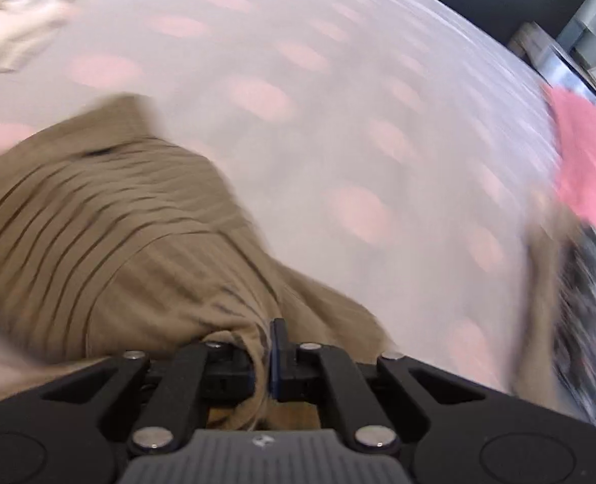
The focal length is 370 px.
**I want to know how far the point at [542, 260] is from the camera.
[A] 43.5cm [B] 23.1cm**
A

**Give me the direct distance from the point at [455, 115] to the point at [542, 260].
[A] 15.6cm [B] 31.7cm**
B

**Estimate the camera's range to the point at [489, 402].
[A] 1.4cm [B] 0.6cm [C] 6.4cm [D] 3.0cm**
C

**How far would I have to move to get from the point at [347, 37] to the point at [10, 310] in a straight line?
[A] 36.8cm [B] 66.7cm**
B

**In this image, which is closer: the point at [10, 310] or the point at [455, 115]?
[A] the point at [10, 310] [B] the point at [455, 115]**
A

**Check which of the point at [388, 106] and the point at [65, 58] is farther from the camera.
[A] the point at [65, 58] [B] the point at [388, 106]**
B

